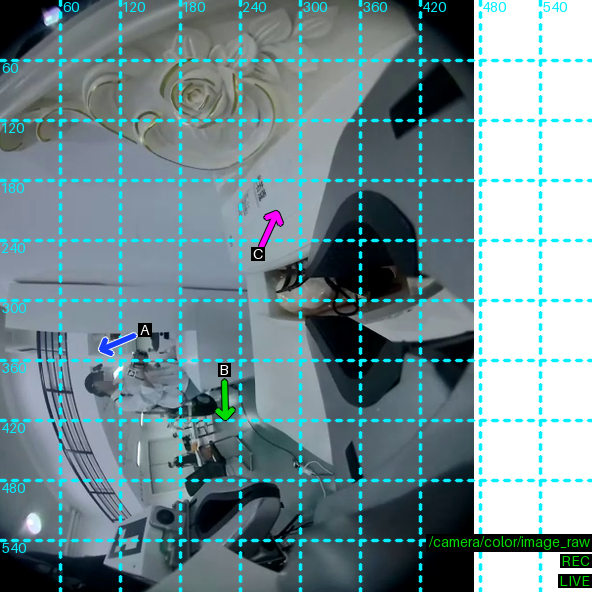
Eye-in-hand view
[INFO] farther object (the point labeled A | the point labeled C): The point labeled A.
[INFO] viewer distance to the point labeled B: 214cm.
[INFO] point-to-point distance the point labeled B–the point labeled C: 298cm.
